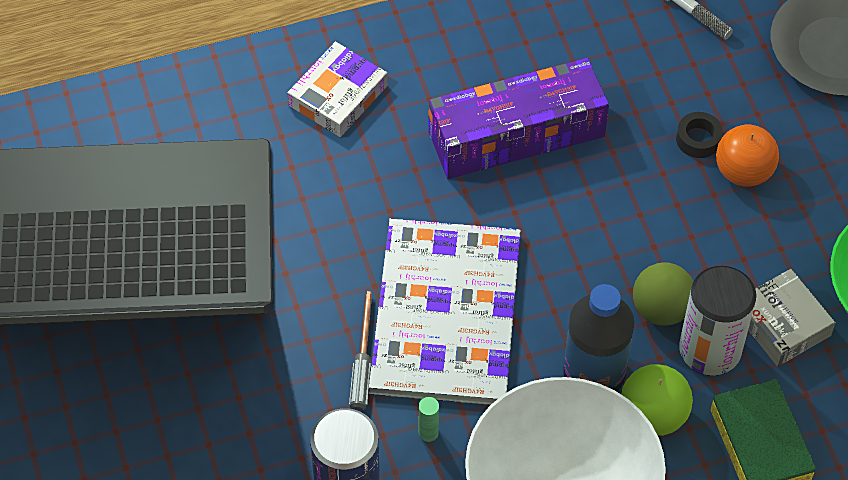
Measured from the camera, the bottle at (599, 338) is 2.14 m away.
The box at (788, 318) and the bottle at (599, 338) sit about 0.24 m from each other.
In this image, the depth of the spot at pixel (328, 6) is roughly 3.47 m.
